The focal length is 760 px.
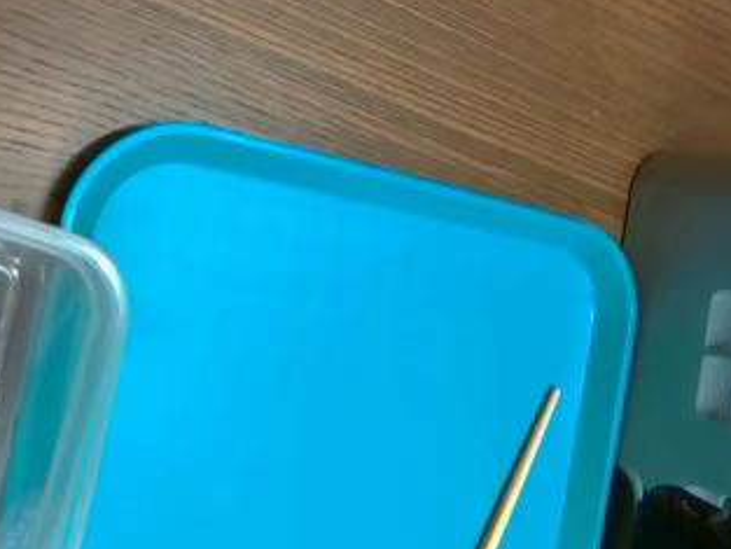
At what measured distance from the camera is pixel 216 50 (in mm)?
303

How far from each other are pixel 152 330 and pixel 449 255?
0.15 metres

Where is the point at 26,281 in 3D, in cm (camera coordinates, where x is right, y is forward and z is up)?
(-12.2, 26.0, -0.3)

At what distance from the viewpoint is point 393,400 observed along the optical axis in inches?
14.15

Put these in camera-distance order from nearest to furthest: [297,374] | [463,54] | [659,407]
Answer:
[297,374] < [463,54] < [659,407]

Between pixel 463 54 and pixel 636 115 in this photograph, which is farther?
pixel 636 115

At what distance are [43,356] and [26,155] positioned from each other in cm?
7.4

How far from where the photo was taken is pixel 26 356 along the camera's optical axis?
260 millimetres

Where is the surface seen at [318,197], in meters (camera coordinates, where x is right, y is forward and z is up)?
(-0.021, 0.331, 0.034)

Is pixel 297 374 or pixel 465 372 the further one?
pixel 465 372

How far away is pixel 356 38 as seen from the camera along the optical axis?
339 millimetres

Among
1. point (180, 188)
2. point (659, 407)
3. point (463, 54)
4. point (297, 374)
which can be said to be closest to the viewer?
point (180, 188)

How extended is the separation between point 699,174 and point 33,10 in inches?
13.12

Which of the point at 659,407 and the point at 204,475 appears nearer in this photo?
the point at 204,475

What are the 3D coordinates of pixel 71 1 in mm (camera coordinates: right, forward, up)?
(-111, 271, 103)

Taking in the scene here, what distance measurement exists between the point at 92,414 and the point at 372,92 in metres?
0.21

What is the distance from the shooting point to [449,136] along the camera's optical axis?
0.37m

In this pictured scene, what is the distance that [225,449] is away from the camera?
31.5cm

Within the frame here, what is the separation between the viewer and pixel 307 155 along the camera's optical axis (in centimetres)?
31.5

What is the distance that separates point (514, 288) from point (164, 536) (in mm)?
206

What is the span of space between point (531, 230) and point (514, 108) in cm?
6.2

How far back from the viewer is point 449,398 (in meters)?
0.38

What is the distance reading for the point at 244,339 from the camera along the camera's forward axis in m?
0.32
